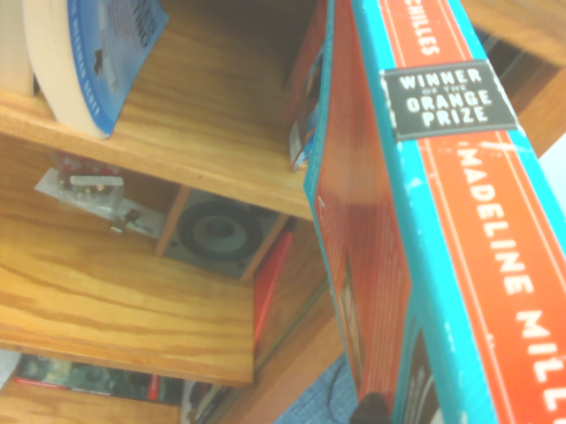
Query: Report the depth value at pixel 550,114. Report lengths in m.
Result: 0.331
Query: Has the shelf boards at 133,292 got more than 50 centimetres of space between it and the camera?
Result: Yes.
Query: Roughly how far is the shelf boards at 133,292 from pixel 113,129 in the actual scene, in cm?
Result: 35.5
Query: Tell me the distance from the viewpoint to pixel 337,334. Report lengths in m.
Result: 0.520
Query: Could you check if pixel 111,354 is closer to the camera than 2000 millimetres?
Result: Yes.
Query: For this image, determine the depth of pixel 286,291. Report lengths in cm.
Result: 68.6
